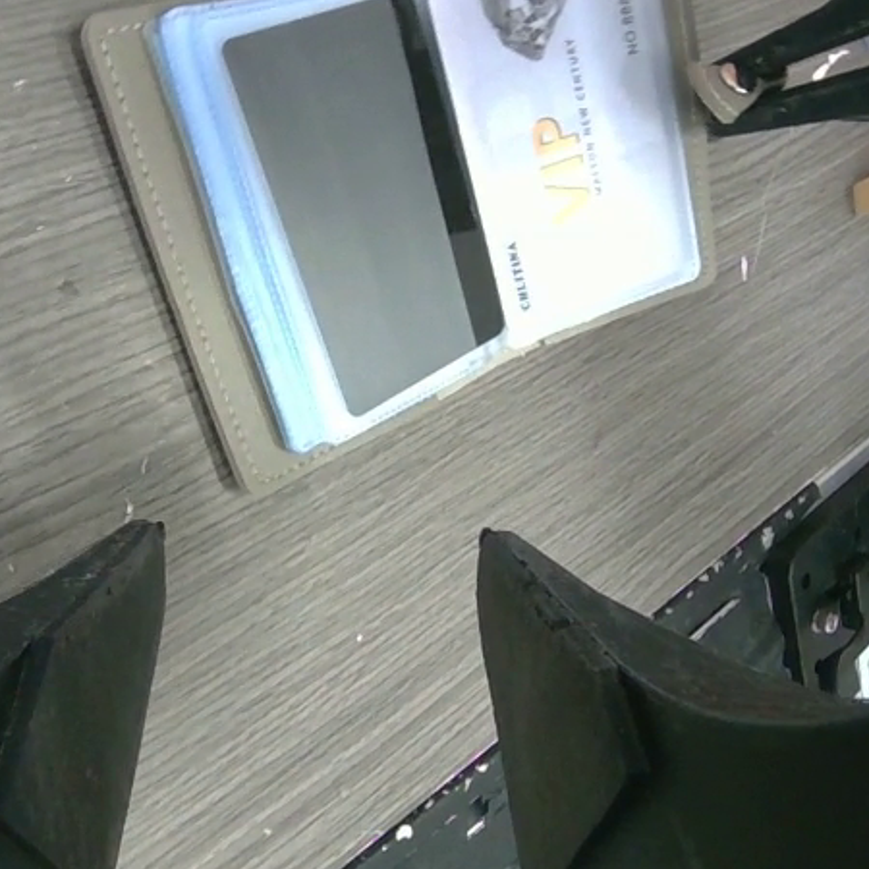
If you extend the line from the grey card at (x=335, y=78) through the white card at (x=568, y=116) beyond the white card at (x=568, y=116), does it keep heading left or right horizontally?
Right.

Which direction, left or right in the image, do you nudge the white card at (x=568, y=116) to move it farther from the grey card at (x=335, y=78)?
Right.

